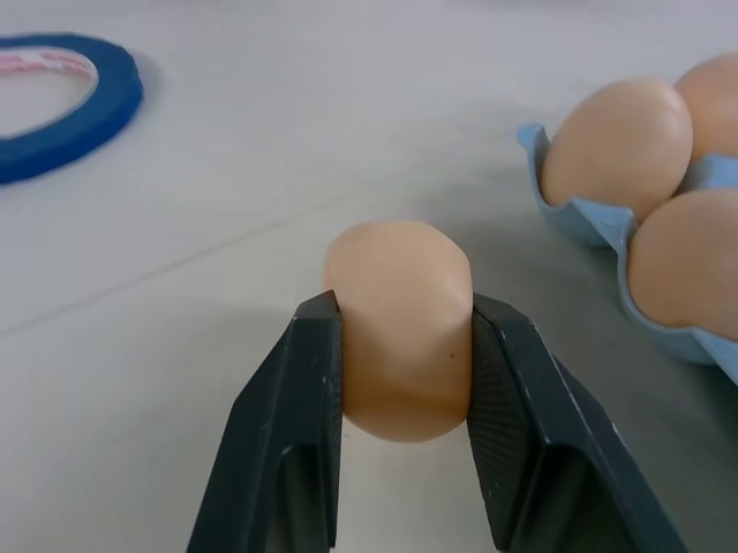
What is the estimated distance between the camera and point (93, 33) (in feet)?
0.904

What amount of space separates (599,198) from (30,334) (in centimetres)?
17.6

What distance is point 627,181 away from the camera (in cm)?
12.4

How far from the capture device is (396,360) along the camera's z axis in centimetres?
8.3

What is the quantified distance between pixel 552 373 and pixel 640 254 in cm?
6.0

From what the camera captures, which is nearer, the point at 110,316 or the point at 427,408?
the point at 427,408

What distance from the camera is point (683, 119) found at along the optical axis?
0.417 feet

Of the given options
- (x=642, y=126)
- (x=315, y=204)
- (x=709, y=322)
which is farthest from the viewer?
(x=315, y=204)

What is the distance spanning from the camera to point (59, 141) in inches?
7.46

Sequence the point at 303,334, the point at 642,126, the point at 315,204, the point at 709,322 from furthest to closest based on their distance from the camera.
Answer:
1. the point at 315,204
2. the point at 642,126
3. the point at 709,322
4. the point at 303,334

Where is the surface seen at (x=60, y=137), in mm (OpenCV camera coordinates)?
(-130, -60, 191)

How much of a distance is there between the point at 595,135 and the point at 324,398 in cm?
11.2

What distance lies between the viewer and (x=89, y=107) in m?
0.205

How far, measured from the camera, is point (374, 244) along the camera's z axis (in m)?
0.091

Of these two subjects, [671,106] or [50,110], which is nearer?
[671,106]

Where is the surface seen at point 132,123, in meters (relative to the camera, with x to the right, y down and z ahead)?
(-0.111, -0.073, 0.214)

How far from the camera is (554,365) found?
7.0cm

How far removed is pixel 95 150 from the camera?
0.200 meters

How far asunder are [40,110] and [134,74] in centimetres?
4.7

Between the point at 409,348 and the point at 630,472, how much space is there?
1.51 inches

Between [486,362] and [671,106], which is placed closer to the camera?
[486,362]

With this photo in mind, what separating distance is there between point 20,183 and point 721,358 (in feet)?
0.802

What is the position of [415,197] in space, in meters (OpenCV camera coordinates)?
(0.019, -0.031, 0.177)
